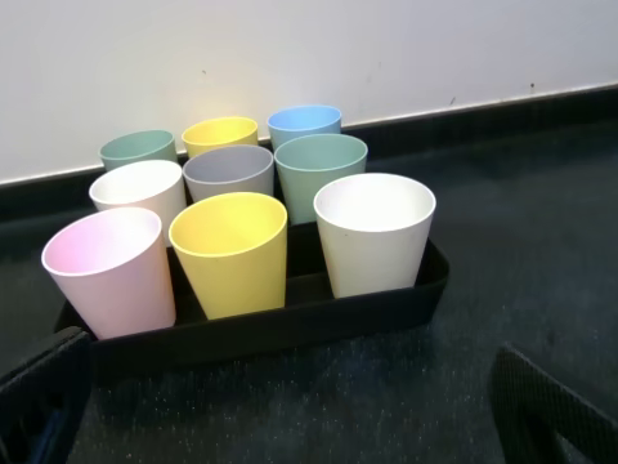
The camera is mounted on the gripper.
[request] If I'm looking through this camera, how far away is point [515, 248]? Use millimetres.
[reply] The camera is 364 millimetres from point [515, 248].
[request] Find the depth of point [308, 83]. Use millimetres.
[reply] 461 millimetres from the camera.
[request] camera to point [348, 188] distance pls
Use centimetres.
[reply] It's 28.8 centimetres away.
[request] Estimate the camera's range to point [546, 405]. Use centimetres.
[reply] Its depth is about 8.0 centimetres.
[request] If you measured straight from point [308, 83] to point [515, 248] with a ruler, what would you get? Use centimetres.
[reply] 26.6 centimetres or so.
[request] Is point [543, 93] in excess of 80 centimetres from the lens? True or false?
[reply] false
